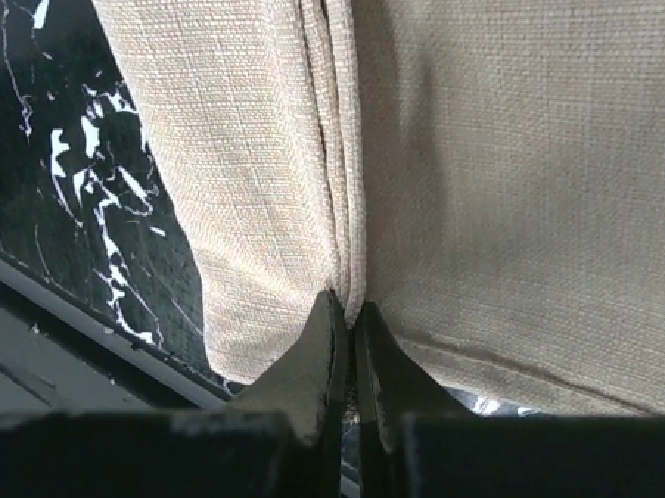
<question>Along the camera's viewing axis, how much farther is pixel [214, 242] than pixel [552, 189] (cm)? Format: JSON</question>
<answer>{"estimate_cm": 4.7}</answer>
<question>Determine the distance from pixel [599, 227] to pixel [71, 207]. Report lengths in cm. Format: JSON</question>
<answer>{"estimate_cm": 17.8}</answer>
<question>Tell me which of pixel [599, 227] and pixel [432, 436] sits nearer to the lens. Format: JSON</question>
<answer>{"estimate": "pixel [432, 436]"}</answer>
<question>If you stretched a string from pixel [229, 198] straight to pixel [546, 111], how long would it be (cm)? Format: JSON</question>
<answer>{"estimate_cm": 7.7}</answer>
